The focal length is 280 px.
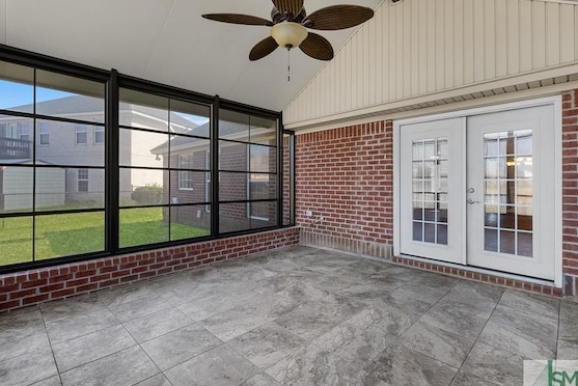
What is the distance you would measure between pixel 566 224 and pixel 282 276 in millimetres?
3302

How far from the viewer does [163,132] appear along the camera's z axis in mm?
4256

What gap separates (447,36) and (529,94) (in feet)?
3.88

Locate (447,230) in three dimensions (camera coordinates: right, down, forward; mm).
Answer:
(2243, 526, 3907)

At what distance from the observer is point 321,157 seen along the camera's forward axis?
539 centimetres

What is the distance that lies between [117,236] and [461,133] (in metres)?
4.73

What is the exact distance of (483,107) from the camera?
3507 mm

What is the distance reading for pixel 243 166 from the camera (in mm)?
5414

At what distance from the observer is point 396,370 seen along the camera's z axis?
1918 millimetres

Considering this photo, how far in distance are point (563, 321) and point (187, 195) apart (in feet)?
16.9

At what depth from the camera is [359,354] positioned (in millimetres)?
2104

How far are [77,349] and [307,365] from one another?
176cm

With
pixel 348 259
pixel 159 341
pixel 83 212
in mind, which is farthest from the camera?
pixel 348 259

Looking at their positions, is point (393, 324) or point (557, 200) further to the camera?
point (557, 200)

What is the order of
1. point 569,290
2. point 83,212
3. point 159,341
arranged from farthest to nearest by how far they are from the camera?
point 83,212
point 569,290
point 159,341

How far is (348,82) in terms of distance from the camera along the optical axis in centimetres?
452

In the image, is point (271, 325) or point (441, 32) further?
point (441, 32)

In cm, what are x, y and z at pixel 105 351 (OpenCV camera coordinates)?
(-138, 118, 220)

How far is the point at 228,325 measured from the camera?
2.56 meters

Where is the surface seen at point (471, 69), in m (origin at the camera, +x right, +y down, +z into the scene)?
(2.19, -1.49, 3.25)

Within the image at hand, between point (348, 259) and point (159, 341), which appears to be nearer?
point (159, 341)

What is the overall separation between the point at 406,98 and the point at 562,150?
1821 mm

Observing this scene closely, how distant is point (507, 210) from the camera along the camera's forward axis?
342 centimetres
